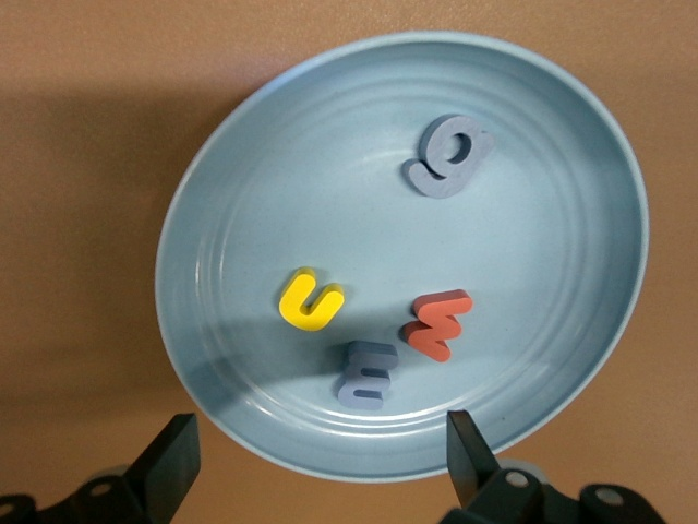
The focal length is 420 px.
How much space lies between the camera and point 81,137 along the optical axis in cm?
15.2

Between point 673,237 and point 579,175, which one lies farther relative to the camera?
point 673,237

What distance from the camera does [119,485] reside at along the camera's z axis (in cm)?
10.5

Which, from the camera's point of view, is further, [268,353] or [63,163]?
[268,353]

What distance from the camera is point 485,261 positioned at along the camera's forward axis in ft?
0.619

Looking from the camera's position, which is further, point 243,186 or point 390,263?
point 390,263

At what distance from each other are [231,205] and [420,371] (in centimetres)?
12.0

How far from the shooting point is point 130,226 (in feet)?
0.548

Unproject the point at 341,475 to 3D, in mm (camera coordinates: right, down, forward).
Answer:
(-4, 102, 203)

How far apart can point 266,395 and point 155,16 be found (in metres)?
0.158

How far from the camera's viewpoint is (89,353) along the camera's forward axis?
18.8cm

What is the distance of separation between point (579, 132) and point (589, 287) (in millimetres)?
73

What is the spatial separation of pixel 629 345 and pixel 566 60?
154 mm

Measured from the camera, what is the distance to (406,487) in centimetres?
25.1

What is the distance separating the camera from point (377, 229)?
0.579 feet

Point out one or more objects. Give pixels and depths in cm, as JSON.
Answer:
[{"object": "bright blue plate", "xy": [218, 234], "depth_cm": 16.3}]

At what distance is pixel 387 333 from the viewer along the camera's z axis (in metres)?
0.198

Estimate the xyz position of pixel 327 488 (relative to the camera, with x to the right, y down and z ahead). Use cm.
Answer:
(-1.4, 13.0, 24.3)
